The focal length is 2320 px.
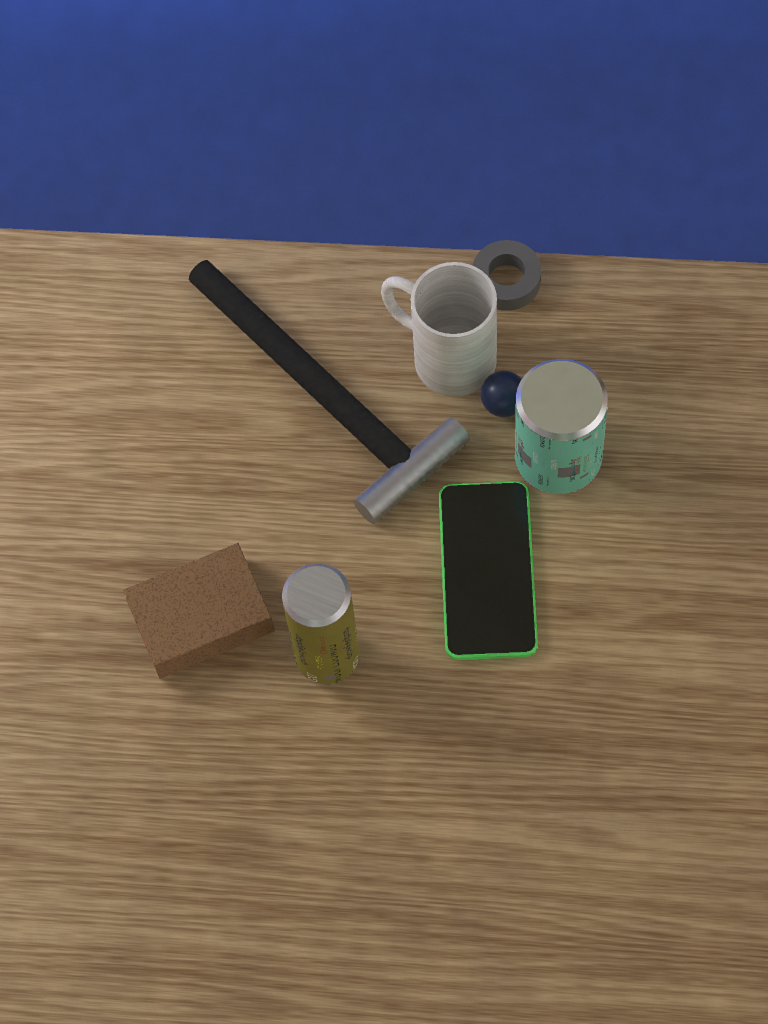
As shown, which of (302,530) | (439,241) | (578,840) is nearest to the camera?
(578,840)

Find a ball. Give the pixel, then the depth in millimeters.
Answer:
[500, 393], 1955 millimeters

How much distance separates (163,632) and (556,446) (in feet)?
1.153

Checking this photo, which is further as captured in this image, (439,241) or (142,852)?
(439,241)

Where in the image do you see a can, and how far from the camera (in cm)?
[321,623], 177.4 cm

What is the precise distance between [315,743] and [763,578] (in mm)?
393

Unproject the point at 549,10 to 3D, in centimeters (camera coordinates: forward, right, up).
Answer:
(217.7, 15.5, 47.0)

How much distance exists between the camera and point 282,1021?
5.842ft

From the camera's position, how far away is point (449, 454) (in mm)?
1957

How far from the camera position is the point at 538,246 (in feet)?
8.411

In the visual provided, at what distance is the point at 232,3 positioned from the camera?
2205mm

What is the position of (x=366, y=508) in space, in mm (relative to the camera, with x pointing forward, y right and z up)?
(1929, -15, 3)

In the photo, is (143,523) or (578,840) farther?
(143,523)

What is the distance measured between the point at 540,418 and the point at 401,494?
14.8 centimetres

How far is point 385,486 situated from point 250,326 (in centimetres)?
19.6

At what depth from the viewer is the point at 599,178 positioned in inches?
95.67

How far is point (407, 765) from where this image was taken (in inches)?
73.29

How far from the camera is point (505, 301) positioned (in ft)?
6.615

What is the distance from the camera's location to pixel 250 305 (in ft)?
6.615
